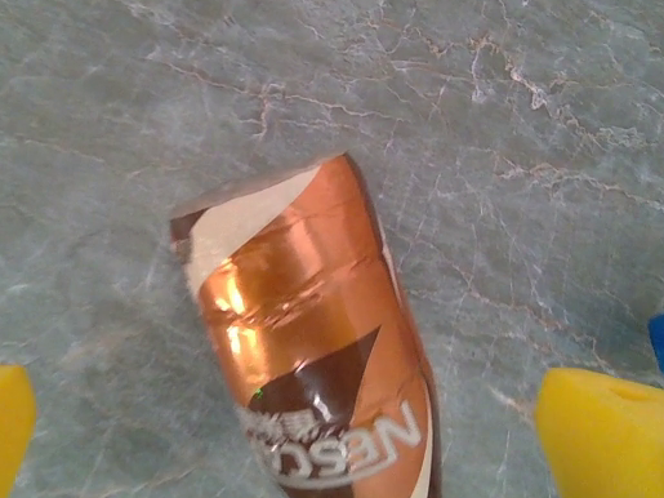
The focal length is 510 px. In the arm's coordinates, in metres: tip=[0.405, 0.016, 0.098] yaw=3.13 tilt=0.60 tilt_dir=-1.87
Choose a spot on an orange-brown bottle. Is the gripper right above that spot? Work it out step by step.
Orange-brown bottle: pixel (285, 254)
Where the gripper would land: (263, 363)
Gap right in the image ≈ 0.005 m
Gap up in the image ≈ 0.025 m
Image right, in the arm's axes = (cos(yaw), sin(yaw)) = (cos(3.13), sin(3.13)) = (-1.000, 0.012)
Image up, in the arm's axes = (-sin(yaw), cos(yaw)) = (-0.012, -1.000)
Move = gap right × image right + gap up × image up = 0.005 × (-1.000, 0.012) + 0.025 × (-0.012, -1.000) = (-0.005, -0.025) m
New position = tip + move = (0.405, 0.016) + (-0.005, -0.025) = (0.400, -0.009) m
Distance to move = √((-0.005)² + (-0.025)²) = 0.025 m
Lined up (within 0.02 m)? 0.025 ≥ 0.02, so no
